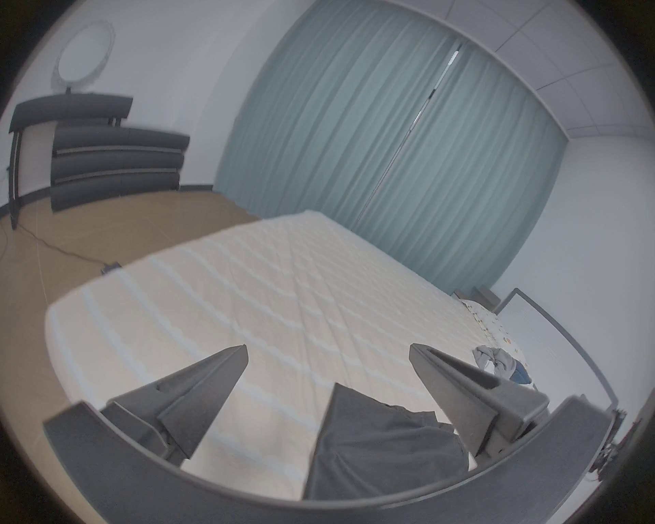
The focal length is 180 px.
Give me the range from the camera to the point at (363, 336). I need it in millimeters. Approximately 415 mm.
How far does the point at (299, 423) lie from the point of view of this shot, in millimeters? Looks like 189 mm.
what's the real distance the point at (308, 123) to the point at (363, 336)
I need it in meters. approx 1.739 m
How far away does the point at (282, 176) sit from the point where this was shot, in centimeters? Somewhere near 159.3 cm.
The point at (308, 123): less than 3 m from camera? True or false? True
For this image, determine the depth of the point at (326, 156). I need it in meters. 1.447 m from the camera.
